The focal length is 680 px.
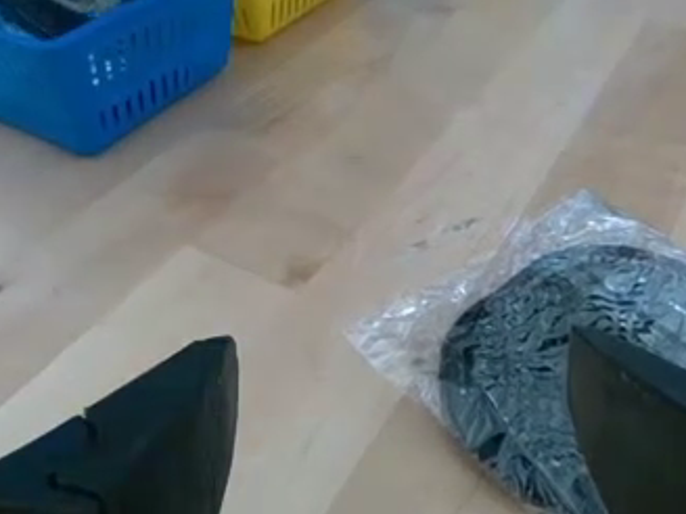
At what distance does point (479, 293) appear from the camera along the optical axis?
8.31 inches

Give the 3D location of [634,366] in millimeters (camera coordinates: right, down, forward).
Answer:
(38, 14, 90)

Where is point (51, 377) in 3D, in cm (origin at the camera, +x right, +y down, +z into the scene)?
(-8.4, 3.5, 19.5)

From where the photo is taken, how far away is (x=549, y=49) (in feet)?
1.079

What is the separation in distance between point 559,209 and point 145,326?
14.6 cm

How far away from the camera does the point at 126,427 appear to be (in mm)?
72

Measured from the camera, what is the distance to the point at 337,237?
9.19 inches

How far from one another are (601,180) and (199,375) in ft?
0.670

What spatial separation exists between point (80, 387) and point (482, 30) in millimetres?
264

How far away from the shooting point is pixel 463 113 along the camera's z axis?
288mm

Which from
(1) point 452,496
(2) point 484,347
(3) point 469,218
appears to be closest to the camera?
(1) point 452,496

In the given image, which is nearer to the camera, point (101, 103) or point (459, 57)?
point (101, 103)

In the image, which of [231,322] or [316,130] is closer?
[231,322]

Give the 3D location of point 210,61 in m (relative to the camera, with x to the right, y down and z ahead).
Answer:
(-0.061, -0.090, 0.307)

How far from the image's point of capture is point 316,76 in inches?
12.53

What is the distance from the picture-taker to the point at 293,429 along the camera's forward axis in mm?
179

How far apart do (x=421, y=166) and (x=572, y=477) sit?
5.33 inches

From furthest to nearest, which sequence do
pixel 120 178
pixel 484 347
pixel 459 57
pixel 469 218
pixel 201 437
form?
pixel 459 57 → pixel 120 178 → pixel 469 218 → pixel 484 347 → pixel 201 437

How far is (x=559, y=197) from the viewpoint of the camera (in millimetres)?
245

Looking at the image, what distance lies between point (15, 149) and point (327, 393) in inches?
7.23

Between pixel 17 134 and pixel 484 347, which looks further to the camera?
pixel 17 134

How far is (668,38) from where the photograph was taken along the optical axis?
33.3cm

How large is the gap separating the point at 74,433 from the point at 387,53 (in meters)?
0.291
